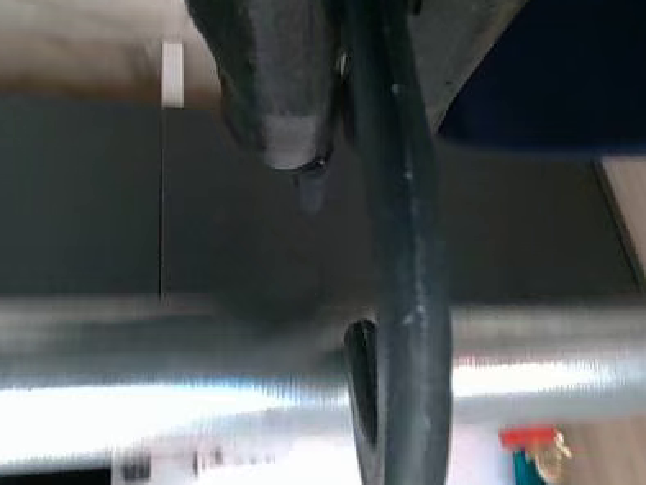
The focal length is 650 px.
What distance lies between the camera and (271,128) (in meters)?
0.080

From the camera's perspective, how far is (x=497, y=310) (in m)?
0.103

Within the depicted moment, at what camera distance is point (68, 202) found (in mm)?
863

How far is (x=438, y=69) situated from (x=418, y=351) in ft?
0.101

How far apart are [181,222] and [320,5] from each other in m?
0.850

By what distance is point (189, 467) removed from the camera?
114.3 cm

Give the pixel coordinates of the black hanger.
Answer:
[399,289]

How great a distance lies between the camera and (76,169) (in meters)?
0.887

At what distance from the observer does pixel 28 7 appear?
3.458ft

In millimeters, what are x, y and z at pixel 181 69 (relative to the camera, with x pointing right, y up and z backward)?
(-252, 307, -1146)

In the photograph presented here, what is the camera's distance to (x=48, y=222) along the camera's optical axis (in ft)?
2.777

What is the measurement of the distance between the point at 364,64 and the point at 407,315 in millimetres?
22

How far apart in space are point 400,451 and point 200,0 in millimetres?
46

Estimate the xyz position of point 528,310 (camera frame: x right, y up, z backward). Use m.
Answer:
(0.032, -0.010, -0.103)

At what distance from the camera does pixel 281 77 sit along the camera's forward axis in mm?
67
